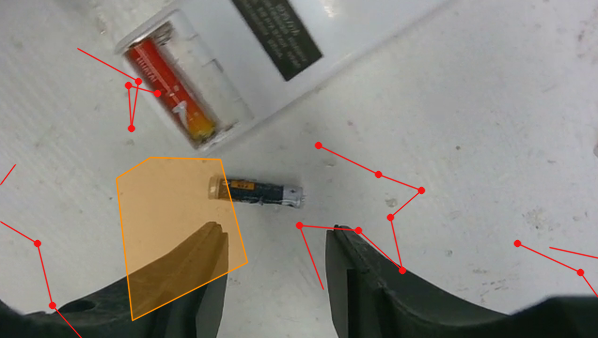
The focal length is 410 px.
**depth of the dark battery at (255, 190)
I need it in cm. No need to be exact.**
18

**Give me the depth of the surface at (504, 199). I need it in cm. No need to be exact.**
20

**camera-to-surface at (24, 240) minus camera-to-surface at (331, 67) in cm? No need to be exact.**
3

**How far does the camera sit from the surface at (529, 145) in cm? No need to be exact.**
19

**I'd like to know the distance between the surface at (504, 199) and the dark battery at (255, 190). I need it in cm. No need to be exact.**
12

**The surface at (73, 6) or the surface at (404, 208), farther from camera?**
surface at (404, 208)

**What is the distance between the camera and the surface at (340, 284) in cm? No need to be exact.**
12

